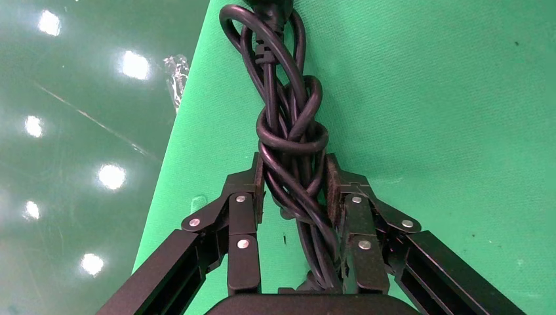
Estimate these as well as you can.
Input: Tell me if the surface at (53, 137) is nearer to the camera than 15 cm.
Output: No.
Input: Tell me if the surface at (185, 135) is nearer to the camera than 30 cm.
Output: Yes.
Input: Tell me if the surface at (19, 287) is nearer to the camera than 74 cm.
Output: Yes.
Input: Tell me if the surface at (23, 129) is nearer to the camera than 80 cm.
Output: Yes.
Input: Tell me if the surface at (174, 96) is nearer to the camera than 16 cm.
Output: No.
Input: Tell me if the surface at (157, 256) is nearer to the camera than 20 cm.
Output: Yes.
